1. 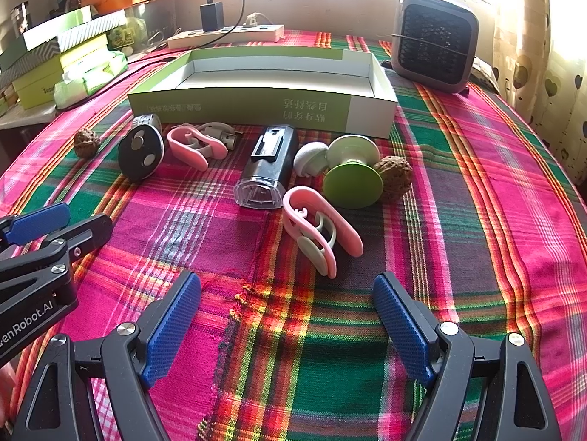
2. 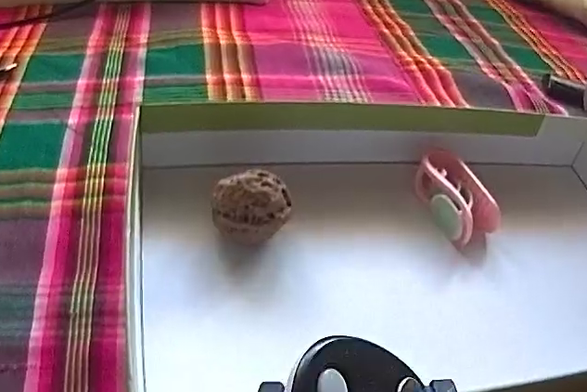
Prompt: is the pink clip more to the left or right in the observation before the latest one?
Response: left

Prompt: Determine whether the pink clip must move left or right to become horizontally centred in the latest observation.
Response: left

